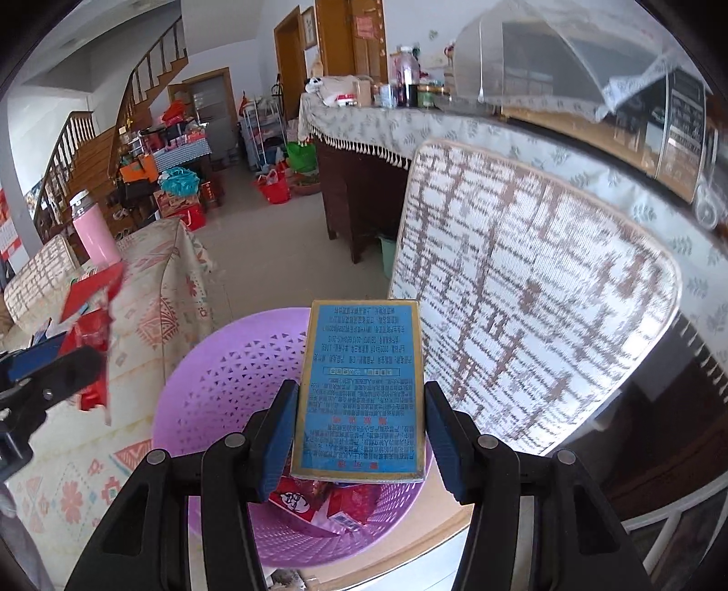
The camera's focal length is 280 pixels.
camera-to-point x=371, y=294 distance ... 5 feet
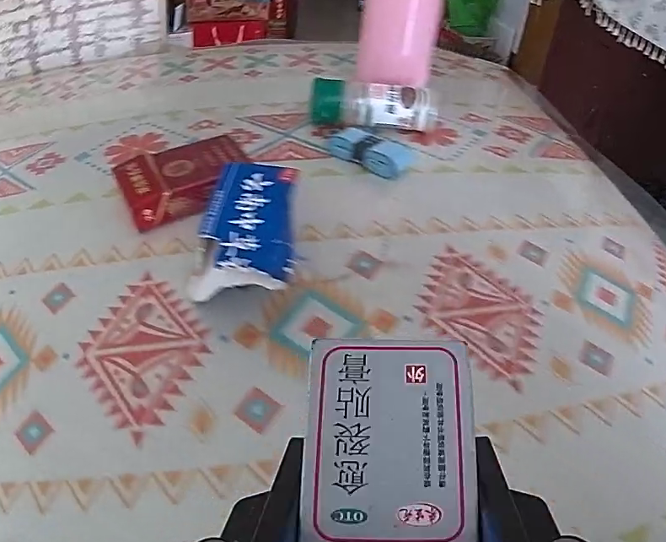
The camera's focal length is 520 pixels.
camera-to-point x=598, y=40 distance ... 4 feet
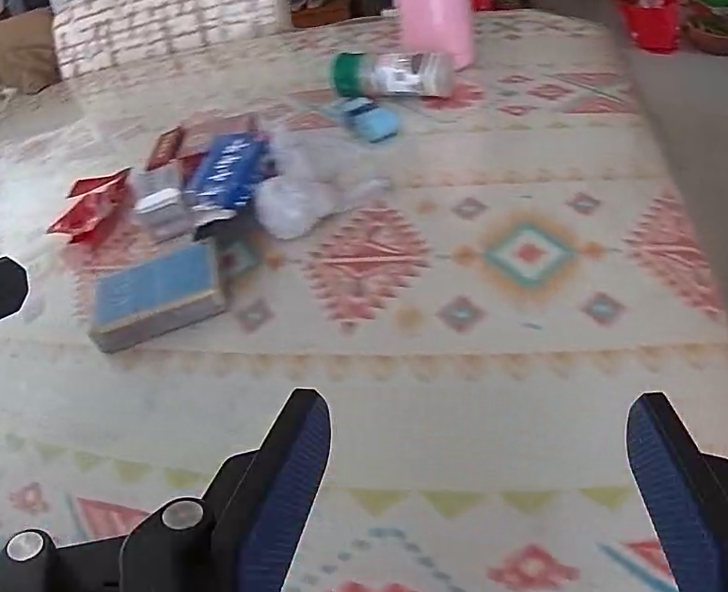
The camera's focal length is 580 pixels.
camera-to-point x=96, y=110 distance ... 2 feet
